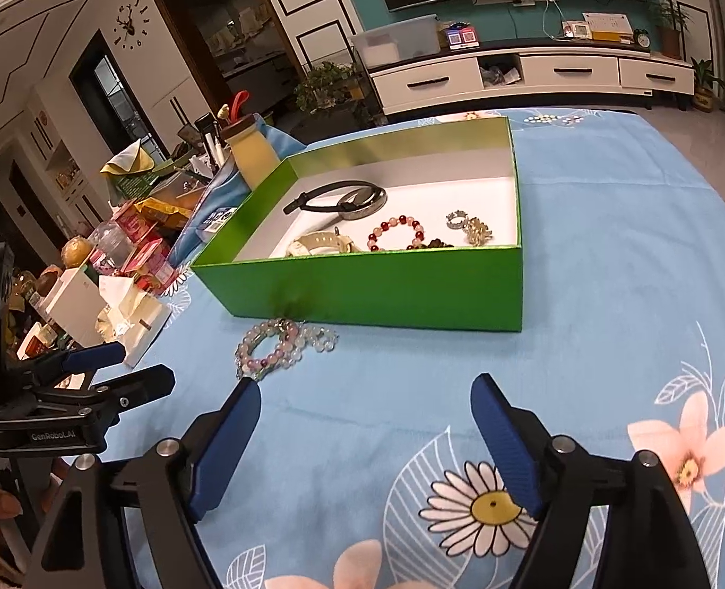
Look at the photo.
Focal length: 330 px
Prompt: How far off is the surface at (224, 423) from whoever took this picture?
Response: 3.5 inches.

Prompt: How far off is the surface at (619, 163) from whoever took this picture?
Response: 10.6 inches.

Prompt: How far off is the surface at (485, 154) from whoever took this picture?
Response: 11.9 inches.

Prompt: How far off is the surface at (541, 247) from whoever took this picture?
Response: 9.3 inches.

Prompt: How far off is the surface at (271, 384) from whoever took this picture?
Response: 9.6 inches.

Prompt: How far off is the surface at (285, 483) from whoever took this picture?
Response: 7.1 inches.

